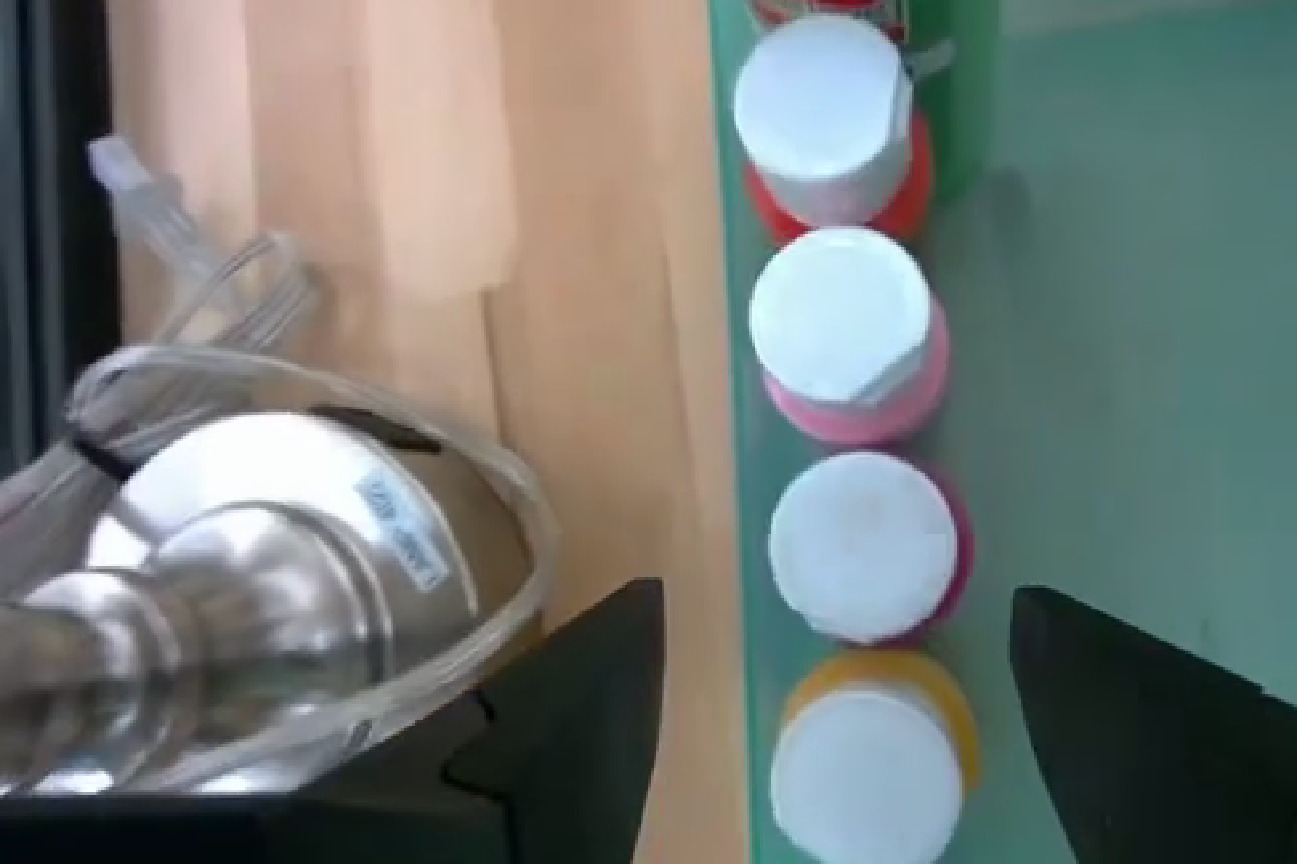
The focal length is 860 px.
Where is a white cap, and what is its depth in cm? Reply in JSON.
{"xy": [822, 97], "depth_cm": 12.7}
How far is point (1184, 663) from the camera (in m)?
0.08
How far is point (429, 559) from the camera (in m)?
0.21
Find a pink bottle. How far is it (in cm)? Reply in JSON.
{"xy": [846, 315], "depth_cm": 12.4}
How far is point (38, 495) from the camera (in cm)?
22.5
